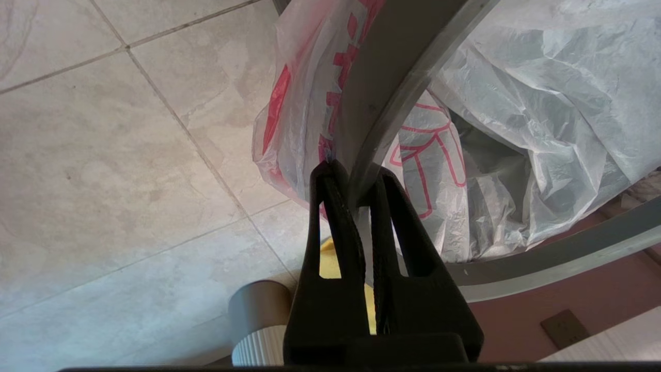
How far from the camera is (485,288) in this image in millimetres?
192

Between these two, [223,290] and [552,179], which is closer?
[552,179]

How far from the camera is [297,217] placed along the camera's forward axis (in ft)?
1.93

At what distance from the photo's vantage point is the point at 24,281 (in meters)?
0.47

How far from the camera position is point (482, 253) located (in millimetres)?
201

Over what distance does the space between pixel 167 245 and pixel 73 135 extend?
0.735 feet

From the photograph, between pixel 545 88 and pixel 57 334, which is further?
pixel 57 334

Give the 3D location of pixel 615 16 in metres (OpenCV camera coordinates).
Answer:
(0.122, -0.072, 0.142)

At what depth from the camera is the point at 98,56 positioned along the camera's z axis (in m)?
0.31

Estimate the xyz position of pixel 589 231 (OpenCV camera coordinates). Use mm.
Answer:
(153, 27, 195)

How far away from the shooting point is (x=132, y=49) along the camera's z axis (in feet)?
1.03

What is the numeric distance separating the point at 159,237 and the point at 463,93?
476 millimetres

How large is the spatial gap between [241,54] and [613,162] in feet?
1.08

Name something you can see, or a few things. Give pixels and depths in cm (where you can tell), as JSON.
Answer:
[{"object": "rim ring", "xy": [393, 66]}, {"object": "new bag", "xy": [517, 104], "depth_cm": 17.9}]

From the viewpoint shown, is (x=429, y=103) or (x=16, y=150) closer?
(x=429, y=103)

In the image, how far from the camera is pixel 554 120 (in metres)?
0.18

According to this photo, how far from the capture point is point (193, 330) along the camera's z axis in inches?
29.69

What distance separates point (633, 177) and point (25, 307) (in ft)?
2.43
